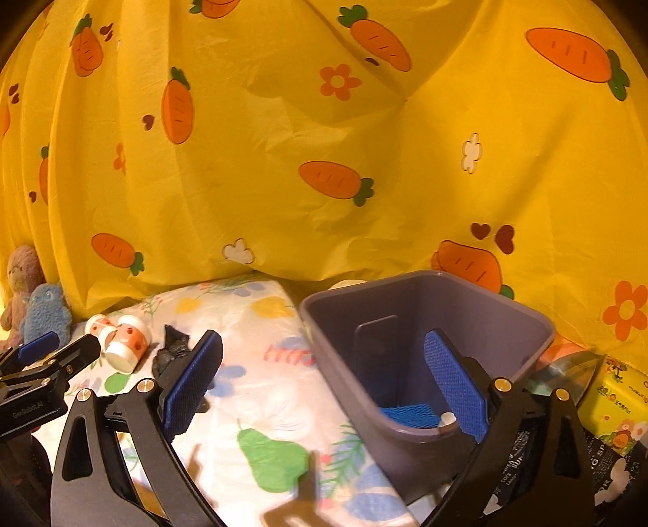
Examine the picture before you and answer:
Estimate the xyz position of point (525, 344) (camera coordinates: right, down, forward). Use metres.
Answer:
(0.243, 0.095, 0.214)

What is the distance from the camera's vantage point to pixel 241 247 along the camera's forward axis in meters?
0.467

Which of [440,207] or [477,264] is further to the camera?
[440,207]

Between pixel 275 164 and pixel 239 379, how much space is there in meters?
0.421

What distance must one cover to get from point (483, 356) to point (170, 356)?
0.412m

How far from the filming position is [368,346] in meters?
0.356

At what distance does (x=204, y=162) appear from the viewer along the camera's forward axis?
39.7 centimetres

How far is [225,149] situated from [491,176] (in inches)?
19.15

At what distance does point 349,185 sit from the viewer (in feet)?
1.734

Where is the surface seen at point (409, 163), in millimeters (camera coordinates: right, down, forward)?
(190, -221, 490)

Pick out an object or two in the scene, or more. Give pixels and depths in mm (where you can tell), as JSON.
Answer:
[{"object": "grey bin", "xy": [348, 365]}, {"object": "yellow carrot cloth", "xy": [324, 142], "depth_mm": 486}, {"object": "flowered sheet", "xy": [259, 389], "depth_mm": 262}, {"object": "crumpled black bag", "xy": [172, 348], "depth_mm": 261}, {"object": "blue foam net", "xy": [409, 413]}]

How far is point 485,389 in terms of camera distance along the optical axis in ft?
0.209

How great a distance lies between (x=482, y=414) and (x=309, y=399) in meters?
0.218

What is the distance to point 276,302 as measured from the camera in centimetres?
43.7

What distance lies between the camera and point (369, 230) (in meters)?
0.578

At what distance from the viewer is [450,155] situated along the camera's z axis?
0.387m

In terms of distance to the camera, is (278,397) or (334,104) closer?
(278,397)

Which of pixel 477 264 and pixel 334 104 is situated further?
pixel 334 104
